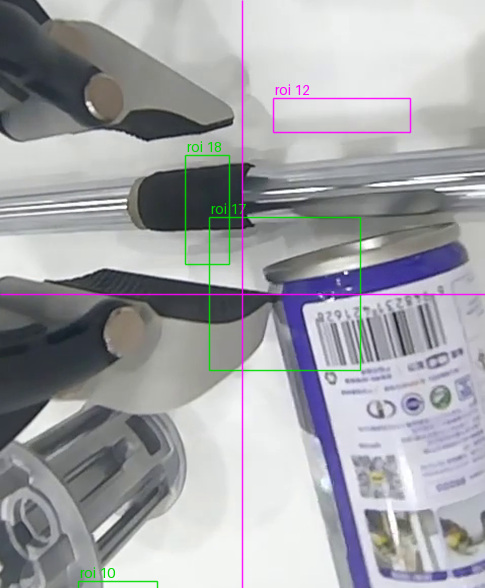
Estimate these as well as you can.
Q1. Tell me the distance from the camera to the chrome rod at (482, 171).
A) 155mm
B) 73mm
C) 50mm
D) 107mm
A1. D) 107mm

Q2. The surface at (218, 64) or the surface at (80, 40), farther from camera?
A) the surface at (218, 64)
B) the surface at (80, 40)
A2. A) the surface at (218, 64)

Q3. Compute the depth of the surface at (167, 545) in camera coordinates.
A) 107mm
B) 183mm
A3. B) 183mm

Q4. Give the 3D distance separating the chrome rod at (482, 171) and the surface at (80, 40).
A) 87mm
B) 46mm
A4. A) 87mm

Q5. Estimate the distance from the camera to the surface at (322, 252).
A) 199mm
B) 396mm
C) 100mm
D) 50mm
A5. C) 100mm

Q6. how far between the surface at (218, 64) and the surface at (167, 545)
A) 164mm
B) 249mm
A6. A) 164mm

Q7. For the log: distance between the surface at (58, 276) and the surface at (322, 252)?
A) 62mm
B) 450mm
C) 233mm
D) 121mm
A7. D) 121mm

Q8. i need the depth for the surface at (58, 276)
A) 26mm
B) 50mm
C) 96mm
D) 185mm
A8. D) 185mm

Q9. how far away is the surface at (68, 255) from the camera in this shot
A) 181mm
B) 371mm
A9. A) 181mm

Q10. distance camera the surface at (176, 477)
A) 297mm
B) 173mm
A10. B) 173mm

